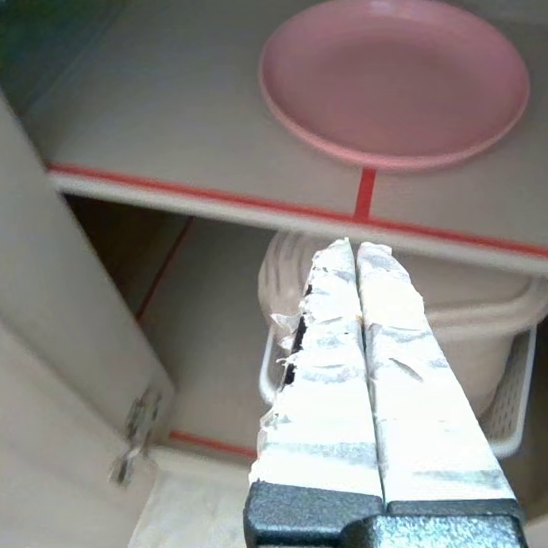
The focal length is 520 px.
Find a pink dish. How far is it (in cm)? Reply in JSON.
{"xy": [393, 76], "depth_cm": 40.8}
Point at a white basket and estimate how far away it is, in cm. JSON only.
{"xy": [503, 419], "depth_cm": 50.3}
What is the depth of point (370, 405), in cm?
8.1
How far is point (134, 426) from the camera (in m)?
0.58
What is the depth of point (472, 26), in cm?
42.2
